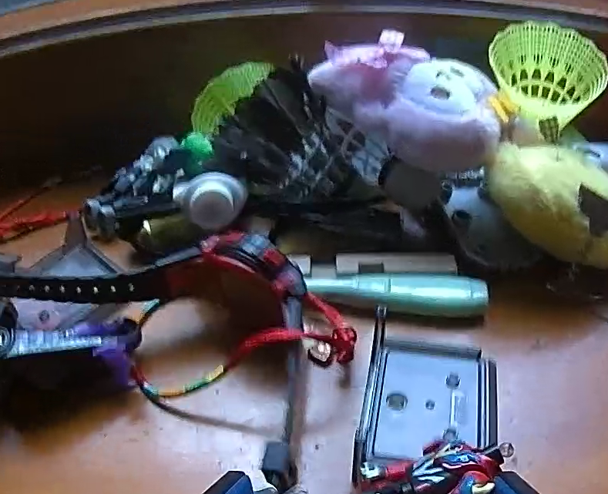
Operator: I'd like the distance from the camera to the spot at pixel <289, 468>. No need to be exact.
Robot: 160 mm.
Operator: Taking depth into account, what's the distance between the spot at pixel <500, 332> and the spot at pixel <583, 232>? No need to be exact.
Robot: 58 mm.
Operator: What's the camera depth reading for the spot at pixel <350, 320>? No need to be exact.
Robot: 242 mm.
